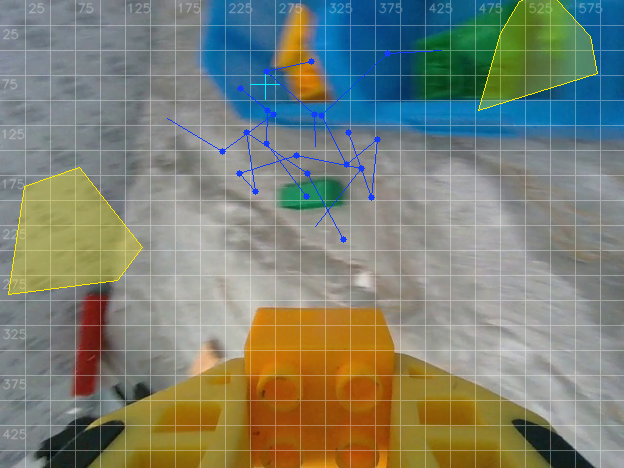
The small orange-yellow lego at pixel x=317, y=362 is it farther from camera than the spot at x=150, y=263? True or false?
false
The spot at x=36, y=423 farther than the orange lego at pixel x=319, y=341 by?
64.5 cm
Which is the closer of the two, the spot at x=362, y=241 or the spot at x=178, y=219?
the spot at x=362, y=241
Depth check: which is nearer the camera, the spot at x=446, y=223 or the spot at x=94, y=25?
the spot at x=446, y=223
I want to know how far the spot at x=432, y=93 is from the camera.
29.7 cm
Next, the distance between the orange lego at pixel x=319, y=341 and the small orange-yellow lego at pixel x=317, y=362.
0.4 cm
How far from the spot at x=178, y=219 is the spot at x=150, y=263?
10.7 cm
